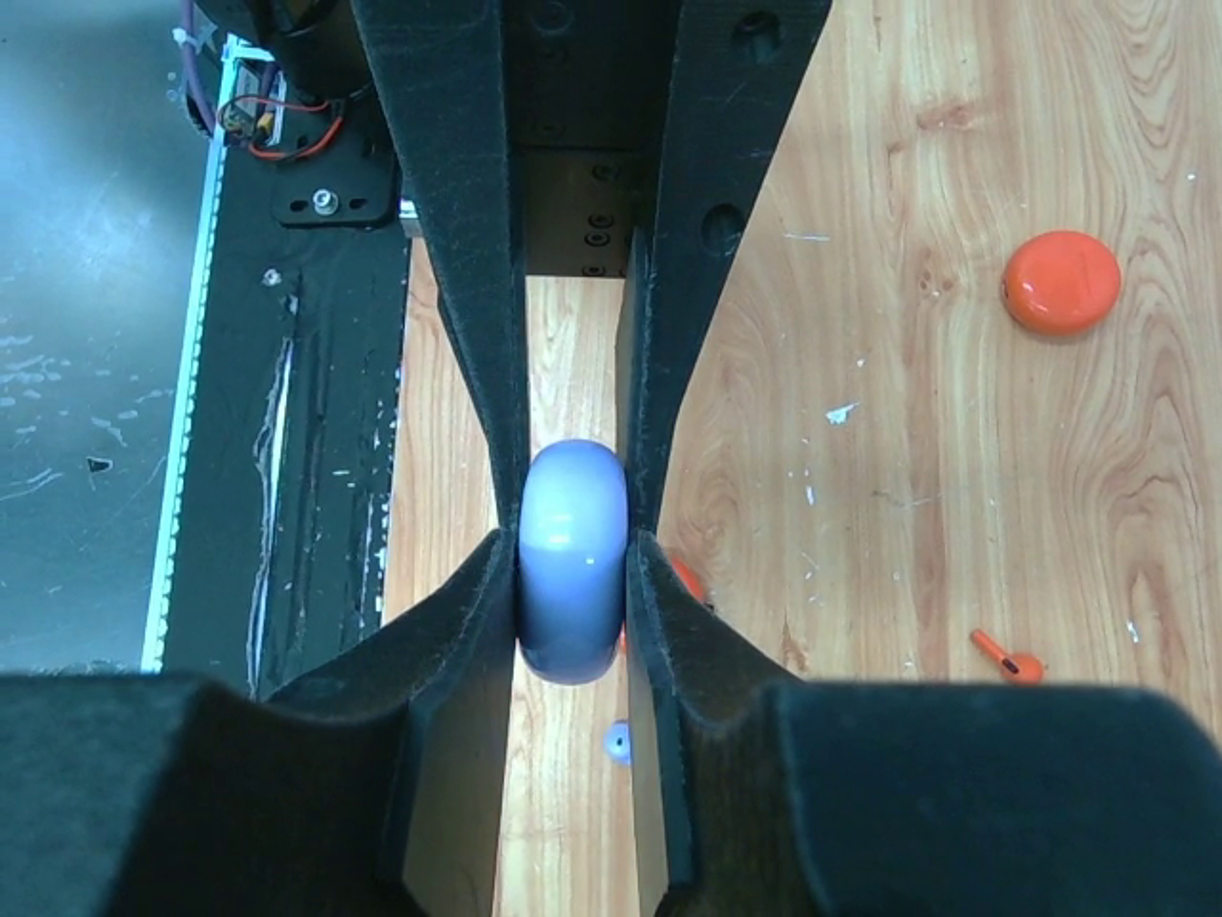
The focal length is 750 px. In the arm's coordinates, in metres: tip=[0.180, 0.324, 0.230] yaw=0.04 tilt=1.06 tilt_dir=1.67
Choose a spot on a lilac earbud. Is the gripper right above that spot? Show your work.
Lilac earbud: at (575, 497)
Going straight down, the gripper lands at: (573, 551)
Offset right in the image ~ 0.003 m
Offset up in the image ~ 0.008 m
Image right, in the arm's axes = (cos(yaw), sin(yaw)) = (cos(0.04), sin(0.04)) = (0.999, 0.040)
Image up, in the arm's axes = (-sin(yaw), cos(yaw)) = (-0.040, 0.999)
Move = offset right * image right + offset up * image up = 0.003 * (0.999, 0.040) + 0.008 * (-0.040, 0.999) = (0.003, 0.008) m
Target = tip + move = (0.180, 0.324) + (0.003, 0.008) = (0.183, 0.332) m
Distance to move = sqrt(0.003**2 + 0.008**2) = 0.009 m
Lined up (within 0.02 m)? 0.009 < 0.02, so yes
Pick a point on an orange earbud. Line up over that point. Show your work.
Orange earbud: at (1020, 667)
Going straight down, the gripper lands at: (573, 551)
Offset right in the image ~ 0.169 m
Offset up in the image ~ -0.040 m
Image right, in the arm's axes = (cos(yaw), sin(yaw)) = (cos(0.04), sin(0.04)) = (0.999, 0.040)
Image up, in the arm's axes = (-sin(yaw), cos(yaw)) = (-0.040, 0.999)
Move = offset right * image right + offset up * image up = 0.169 * (0.999, 0.040) + (-0.040) * (-0.040, 0.999) = (0.170, -0.033) m
Target = tip + move = (0.180, 0.324) + (0.170, -0.033) = (0.350, 0.291) m
Distance to move = sqrt(0.170**2 + (-0.033)**2) = 0.173 m
Lined up to begin with (within 0.02 m)? 0.173 >= 0.02, so no
